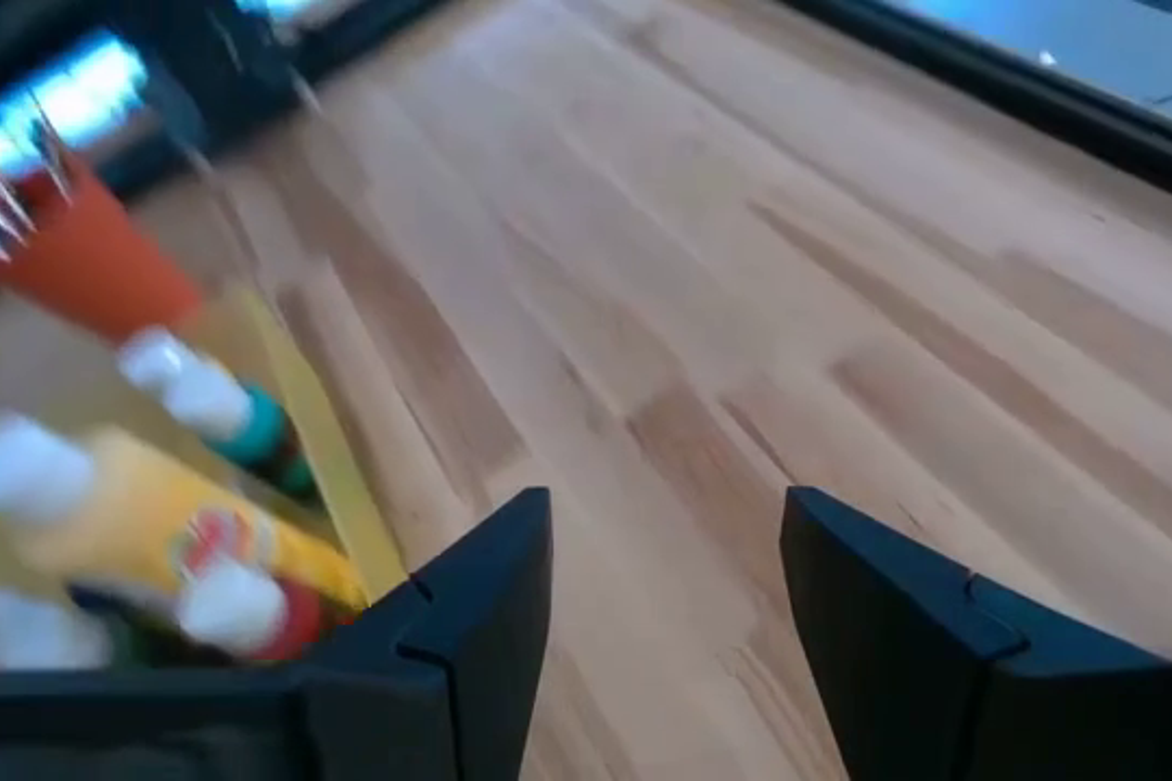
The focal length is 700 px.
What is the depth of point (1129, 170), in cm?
34.3
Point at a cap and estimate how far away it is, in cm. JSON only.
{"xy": [20, 467], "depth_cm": 20.6}
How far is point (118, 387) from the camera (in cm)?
37.1
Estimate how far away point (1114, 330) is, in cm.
30.4
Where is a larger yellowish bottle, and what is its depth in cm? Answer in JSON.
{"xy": [122, 521], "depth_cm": 22.8}
